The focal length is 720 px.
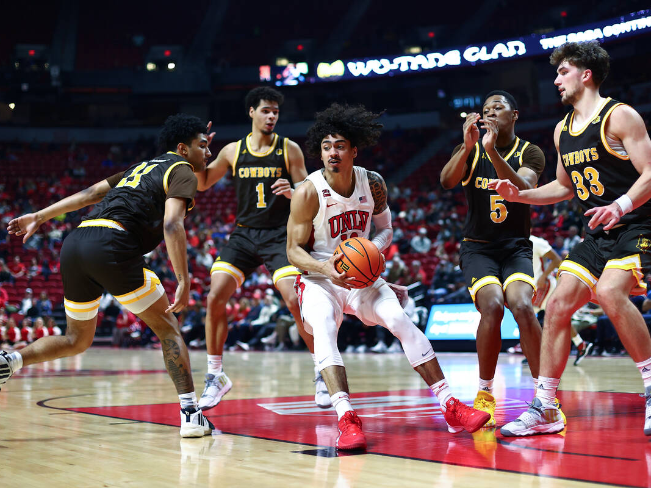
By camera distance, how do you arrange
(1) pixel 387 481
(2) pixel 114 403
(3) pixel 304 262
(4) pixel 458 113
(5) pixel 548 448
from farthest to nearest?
1. (4) pixel 458 113
2. (2) pixel 114 403
3. (3) pixel 304 262
4. (5) pixel 548 448
5. (1) pixel 387 481

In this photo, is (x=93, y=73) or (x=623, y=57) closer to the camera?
(x=623, y=57)

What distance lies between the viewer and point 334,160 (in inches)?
179

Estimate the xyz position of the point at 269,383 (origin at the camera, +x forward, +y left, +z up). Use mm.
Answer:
(7956, 618, -1544)

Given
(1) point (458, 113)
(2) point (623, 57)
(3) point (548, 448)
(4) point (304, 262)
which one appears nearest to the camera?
(3) point (548, 448)

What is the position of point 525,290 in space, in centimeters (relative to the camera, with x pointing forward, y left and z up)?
(476, -132, -31)

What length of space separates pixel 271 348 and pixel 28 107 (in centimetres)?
2095

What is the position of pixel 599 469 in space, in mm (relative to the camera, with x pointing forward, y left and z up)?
(3101, -1183, -973)

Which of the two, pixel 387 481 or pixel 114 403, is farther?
pixel 114 403

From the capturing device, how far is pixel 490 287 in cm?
480

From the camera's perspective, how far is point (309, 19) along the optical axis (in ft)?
109

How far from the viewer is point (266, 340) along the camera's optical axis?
52.4 ft

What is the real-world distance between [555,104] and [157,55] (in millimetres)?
17204

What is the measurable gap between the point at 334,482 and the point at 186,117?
2.93m

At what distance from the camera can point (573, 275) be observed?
427cm

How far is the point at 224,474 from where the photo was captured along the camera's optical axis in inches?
127

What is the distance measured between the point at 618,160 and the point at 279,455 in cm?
256

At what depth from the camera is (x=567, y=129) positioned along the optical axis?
447 centimetres

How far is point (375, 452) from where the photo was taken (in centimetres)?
372

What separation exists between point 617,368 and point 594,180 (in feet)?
18.7

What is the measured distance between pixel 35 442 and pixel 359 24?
30.5 meters

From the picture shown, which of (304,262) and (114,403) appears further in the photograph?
(114,403)

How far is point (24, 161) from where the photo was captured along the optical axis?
29.3m
